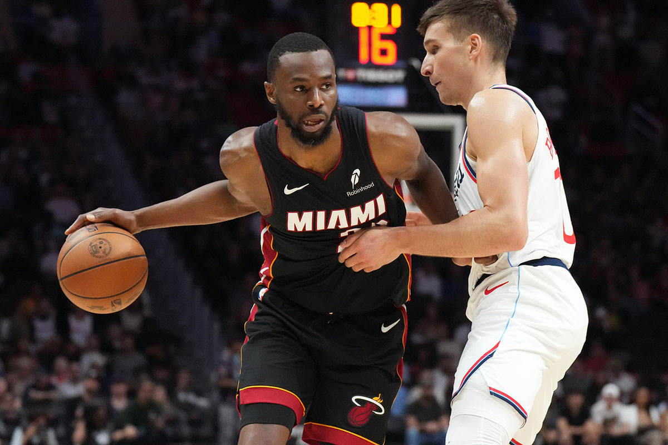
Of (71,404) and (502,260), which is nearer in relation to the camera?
(502,260)

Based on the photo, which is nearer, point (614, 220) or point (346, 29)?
point (346, 29)

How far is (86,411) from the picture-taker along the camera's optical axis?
16328mm

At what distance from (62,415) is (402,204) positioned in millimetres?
10066

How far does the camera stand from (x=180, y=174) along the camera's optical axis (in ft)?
76.8

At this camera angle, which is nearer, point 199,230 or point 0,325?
point 0,325

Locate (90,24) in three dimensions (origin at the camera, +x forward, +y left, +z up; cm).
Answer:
(2791, 424, 346)

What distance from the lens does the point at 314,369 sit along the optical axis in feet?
22.7

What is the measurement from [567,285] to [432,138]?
54.0 feet

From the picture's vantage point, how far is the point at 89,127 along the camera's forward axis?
82.7 ft

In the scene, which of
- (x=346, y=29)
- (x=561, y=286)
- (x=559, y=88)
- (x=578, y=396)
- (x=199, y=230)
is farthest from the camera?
(x=559, y=88)

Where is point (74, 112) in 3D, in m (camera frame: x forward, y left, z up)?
(25.47, 4.13, 1.76)

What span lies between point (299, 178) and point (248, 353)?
0.81m

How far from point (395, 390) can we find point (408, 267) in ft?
1.81

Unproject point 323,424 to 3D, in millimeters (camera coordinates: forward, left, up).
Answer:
(6863, 44, -864)

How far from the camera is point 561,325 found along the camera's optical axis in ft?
19.0

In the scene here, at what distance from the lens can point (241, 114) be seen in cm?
2603

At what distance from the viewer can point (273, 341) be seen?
269 inches

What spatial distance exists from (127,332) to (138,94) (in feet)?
24.0

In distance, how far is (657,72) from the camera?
28016 millimetres

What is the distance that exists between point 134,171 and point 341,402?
56.8 ft

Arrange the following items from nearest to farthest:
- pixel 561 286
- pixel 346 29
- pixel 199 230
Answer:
pixel 561 286 → pixel 346 29 → pixel 199 230

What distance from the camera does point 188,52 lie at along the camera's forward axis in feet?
90.3
